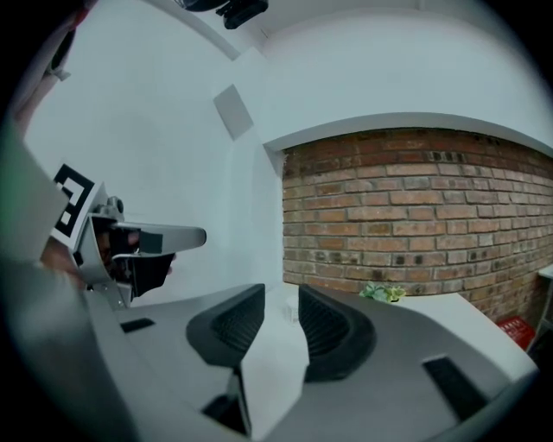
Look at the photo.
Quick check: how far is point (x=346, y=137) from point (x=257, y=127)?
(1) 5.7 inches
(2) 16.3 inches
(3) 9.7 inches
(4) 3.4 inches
(2)
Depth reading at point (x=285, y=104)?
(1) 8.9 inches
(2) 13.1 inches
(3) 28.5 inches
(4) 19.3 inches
(4)
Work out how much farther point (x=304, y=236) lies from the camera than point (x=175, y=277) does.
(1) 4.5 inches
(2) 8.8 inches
(2)
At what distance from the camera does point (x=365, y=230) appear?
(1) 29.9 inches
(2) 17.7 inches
(2)
